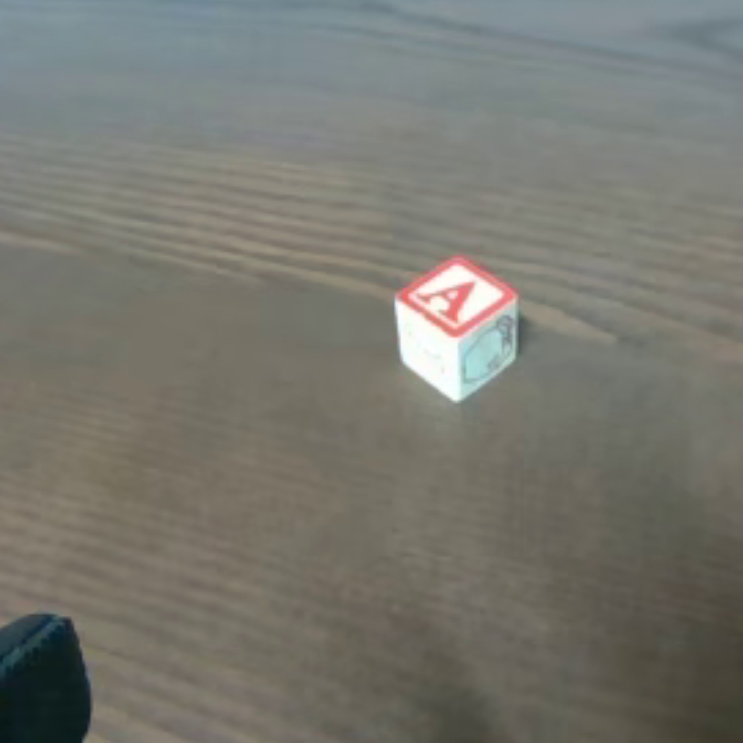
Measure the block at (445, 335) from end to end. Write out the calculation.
Physical span ≈ 4.2 cm
Opposite edges: (413, 368), (501, 281)
Span in pixels = sqrt((501 - 413)^2 + (368 - 281)^2) = 124 px
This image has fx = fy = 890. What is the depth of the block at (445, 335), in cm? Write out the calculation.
Depth = focal length * physical span / span in pixels = 890 * 4.2 / 124 = 30.1 cm
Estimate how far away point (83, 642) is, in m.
0.239
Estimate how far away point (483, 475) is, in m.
0.277
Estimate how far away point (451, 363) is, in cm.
28.9
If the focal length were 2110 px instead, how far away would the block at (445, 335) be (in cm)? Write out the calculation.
Depth = focal length * physical span / span in pixels = 2110 * 4.2 / 124 = 71.5 cm
